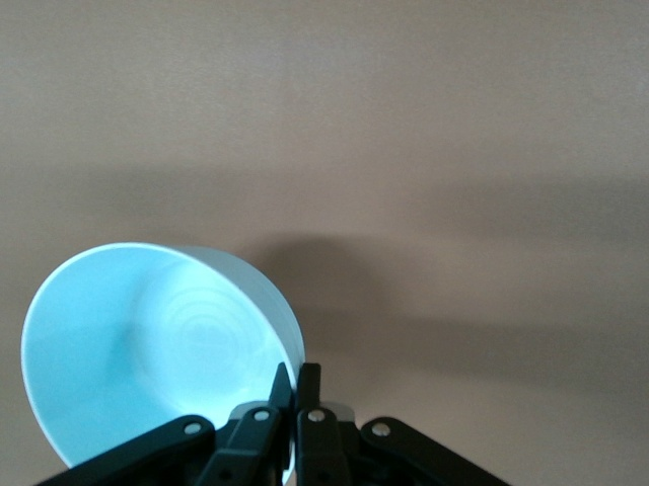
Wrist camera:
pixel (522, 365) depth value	218mm
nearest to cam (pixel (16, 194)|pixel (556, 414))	pixel (556, 414)
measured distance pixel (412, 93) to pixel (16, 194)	263mm
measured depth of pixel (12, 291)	284mm
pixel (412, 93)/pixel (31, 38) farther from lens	pixel (31, 38)
